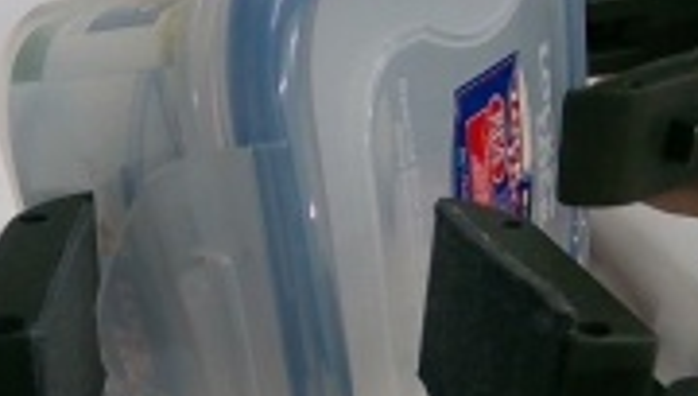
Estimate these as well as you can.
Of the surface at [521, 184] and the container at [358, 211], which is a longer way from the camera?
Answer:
surface at [521, 184]
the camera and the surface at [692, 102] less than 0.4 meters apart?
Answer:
Yes.
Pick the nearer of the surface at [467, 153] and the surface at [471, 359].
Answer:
surface at [471, 359]
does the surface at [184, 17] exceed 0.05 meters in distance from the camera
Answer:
Yes.
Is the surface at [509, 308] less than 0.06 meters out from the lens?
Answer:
No.
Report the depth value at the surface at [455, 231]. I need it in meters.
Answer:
0.107
